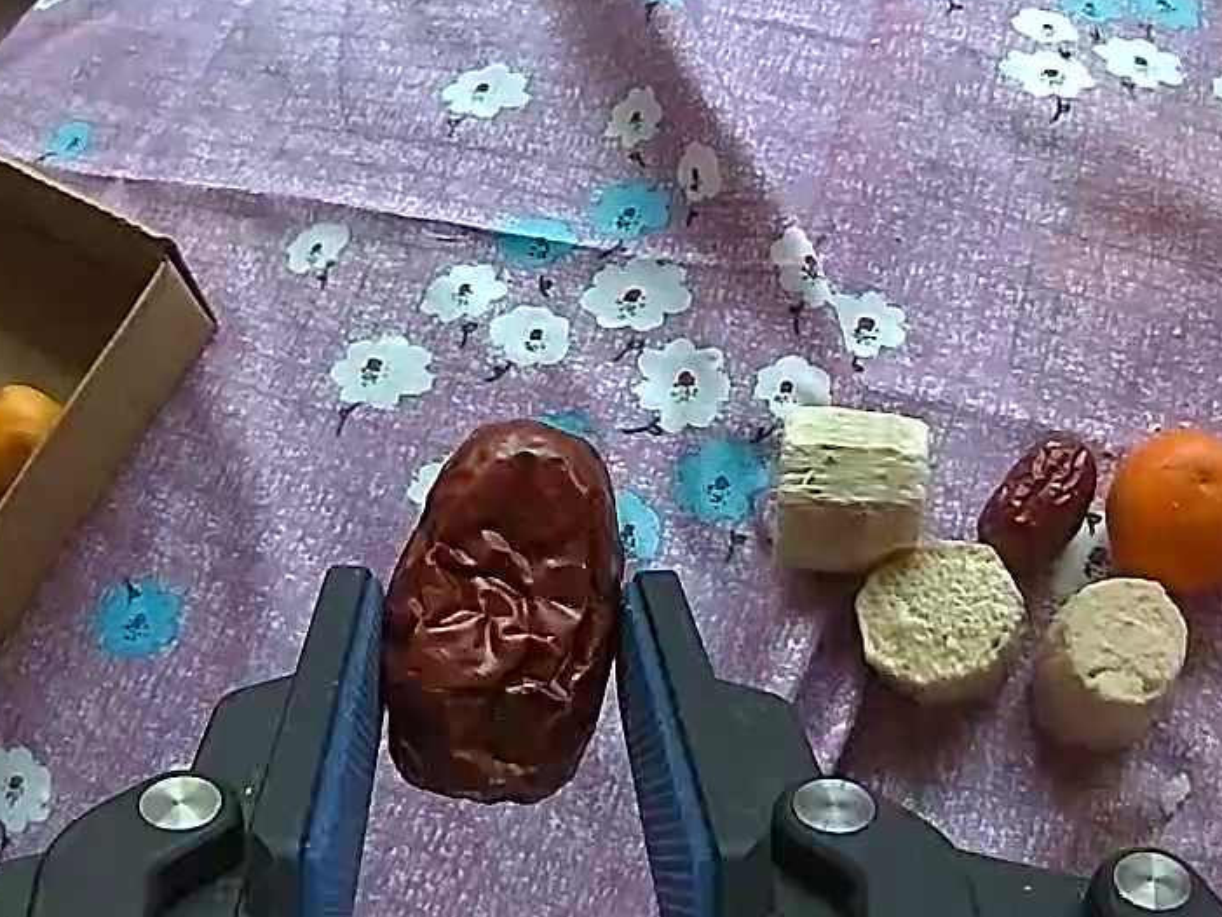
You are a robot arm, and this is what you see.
After a 90-degree counterclockwise rotation of the image, is the smaller date at <1032, 515> positioned below or above the dark date at <501, 616>? Answer: above
Should a planner that only sees the left half of the picture be able to grasp the smaller date at <1032, 515>? Answer: no
A robot must accept the correct claim about distance to the camera. Which does it accept: the orange at <1179, 499> is nearer or the dark date at <501, 616> is nearer? Answer: the dark date is nearer
In the OpenGL convention, where the camera looks down the negative z axis, which object has a z value nearer to zero, the orange at <1179, 499> or the dark date at <501, 616>? Answer: the dark date
